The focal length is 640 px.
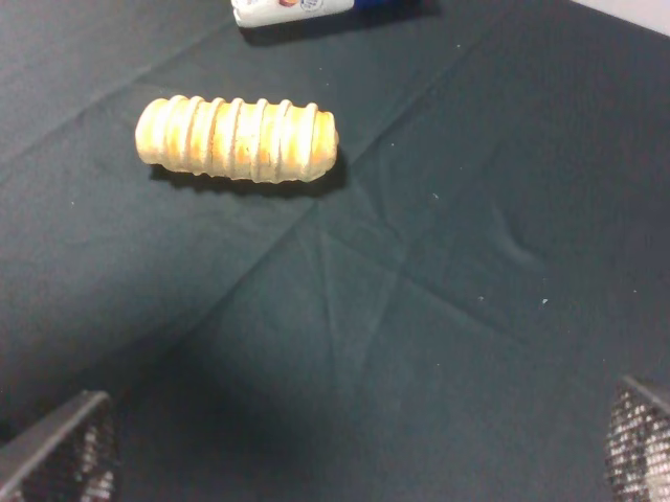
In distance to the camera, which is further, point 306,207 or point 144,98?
point 144,98

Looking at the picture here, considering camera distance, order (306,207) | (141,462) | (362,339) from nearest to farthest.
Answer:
(141,462) < (362,339) < (306,207)

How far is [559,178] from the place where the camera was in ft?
1.60

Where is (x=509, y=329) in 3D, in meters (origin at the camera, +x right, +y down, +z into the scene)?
(0.111, 0.050, 0.411)

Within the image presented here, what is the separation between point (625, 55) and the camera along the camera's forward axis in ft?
1.89

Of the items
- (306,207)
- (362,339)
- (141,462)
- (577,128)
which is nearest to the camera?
(141,462)

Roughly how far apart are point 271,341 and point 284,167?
0.13 meters

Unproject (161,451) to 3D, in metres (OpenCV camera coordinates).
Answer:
(-0.099, 0.113, 0.363)

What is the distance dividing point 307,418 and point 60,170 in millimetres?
272

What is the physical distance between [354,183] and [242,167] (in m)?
0.09

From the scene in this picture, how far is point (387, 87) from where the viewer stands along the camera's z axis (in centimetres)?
54.8

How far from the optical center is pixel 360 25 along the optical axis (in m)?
0.60

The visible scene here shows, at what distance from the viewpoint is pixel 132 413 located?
0.38m

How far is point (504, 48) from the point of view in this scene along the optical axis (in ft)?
1.91

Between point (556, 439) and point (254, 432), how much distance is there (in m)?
0.17

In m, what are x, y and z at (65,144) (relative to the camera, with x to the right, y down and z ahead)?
(-0.211, -0.084, 0.500)

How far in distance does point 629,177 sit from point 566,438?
0.22 m

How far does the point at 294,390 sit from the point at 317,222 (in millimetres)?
130

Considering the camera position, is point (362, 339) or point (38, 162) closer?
point (362, 339)

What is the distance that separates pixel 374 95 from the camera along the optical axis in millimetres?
541

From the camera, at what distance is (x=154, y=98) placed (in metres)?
0.53

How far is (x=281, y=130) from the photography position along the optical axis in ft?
1.51
